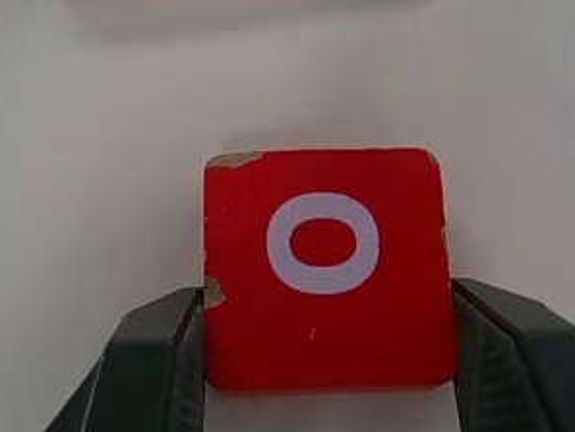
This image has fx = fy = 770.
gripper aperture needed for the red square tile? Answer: Roughly 3.1 cm.
